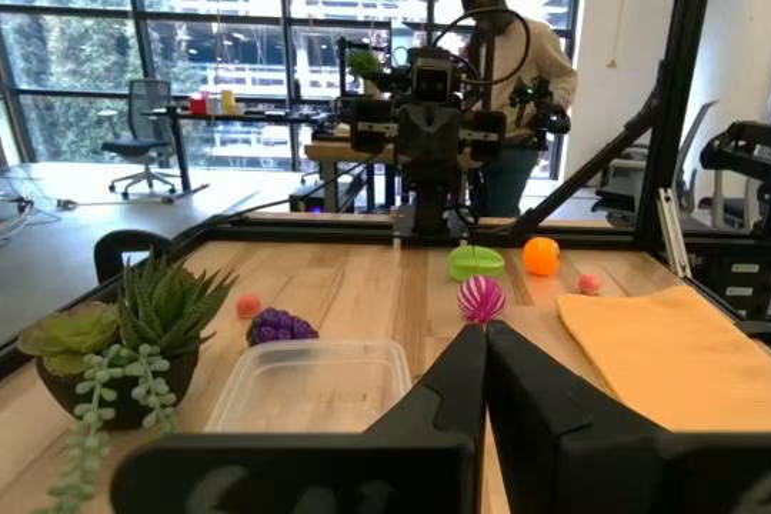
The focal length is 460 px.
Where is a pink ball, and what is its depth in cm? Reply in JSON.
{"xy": [483, 299], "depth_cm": 49.9}
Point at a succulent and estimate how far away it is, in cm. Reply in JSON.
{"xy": [77, 330], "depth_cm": 31.9}
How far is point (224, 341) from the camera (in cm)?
45.9
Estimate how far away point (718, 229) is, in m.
0.84
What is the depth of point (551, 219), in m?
0.86
